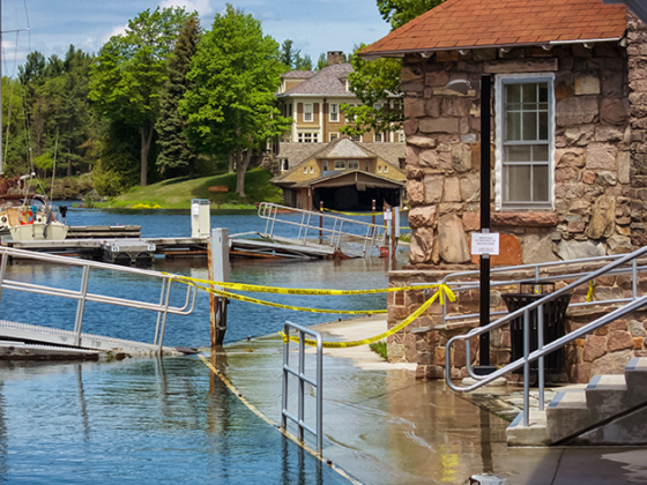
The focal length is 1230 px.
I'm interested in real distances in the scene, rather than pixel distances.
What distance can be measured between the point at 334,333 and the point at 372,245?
40710mm

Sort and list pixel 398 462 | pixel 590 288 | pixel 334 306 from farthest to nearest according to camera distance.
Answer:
pixel 334 306 → pixel 590 288 → pixel 398 462

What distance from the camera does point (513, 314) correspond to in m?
13.0

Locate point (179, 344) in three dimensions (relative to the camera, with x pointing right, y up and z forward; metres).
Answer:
(-3.25, -2.31, 27.67)

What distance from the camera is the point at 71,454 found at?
13.2 m

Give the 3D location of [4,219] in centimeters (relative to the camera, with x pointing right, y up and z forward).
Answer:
(-1624, 116, 6196)

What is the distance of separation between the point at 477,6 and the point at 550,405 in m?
8.18

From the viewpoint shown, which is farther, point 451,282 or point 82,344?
point 82,344

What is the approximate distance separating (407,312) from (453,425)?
4.93 meters

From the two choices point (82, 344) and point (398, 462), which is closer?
point (398, 462)

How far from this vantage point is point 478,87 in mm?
18324

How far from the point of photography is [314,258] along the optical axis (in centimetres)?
5999

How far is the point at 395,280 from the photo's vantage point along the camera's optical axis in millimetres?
18719

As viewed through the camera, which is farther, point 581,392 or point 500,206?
point 500,206

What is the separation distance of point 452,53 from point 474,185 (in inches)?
75.5

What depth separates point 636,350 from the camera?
16.0 metres

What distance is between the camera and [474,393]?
15.8 meters

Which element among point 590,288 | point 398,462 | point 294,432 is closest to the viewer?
point 398,462

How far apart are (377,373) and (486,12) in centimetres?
553

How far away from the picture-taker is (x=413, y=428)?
13.5 metres

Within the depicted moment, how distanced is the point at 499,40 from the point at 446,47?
74cm

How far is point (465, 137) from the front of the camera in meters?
18.1

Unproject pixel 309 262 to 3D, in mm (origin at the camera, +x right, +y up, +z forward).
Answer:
(-694, -969, 58864)
